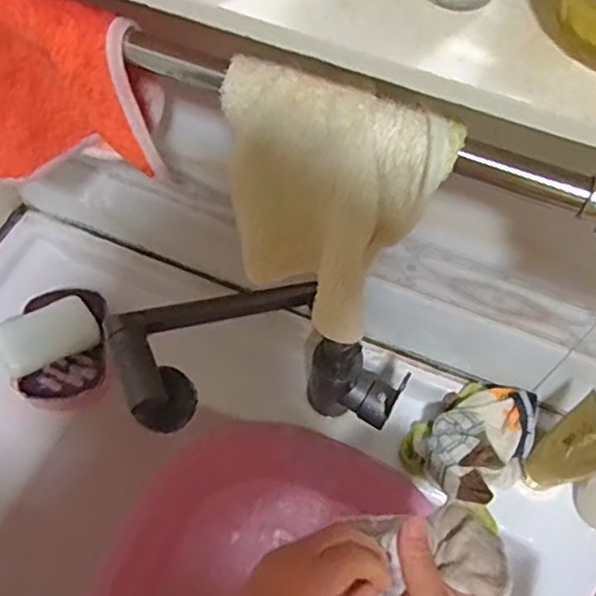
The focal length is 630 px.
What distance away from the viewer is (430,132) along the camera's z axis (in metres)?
0.303

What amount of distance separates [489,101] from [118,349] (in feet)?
1.057

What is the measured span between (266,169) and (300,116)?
43 millimetres

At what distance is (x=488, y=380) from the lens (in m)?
0.654

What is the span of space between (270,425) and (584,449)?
1.008 feet

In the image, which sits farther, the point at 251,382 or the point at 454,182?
the point at 251,382

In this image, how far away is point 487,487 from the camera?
616mm

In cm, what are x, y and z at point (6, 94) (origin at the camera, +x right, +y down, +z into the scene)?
(-18.5, -12.9, 39.6)

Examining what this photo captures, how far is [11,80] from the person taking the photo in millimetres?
390

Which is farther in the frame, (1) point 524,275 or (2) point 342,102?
(1) point 524,275

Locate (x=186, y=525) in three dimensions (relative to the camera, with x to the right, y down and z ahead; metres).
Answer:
(-0.120, 0.244, 0.677)

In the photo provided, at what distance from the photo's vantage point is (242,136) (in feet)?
1.102

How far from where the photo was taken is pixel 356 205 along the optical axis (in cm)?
32.9

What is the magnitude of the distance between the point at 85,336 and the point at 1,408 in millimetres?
109

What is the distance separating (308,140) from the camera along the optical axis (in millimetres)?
321

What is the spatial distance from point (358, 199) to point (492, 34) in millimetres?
100

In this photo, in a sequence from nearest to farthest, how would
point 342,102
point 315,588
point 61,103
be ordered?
point 342,102, point 315,588, point 61,103

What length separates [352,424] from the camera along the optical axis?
693 mm

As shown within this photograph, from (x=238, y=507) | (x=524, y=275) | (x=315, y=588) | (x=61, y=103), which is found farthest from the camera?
(x=238, y=507)

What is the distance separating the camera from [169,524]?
0.669 meters

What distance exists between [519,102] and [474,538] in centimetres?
27.8

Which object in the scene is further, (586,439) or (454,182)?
(586,439)

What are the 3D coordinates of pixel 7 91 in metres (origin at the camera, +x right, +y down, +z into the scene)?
(-0.184, -0.131, 0.395)
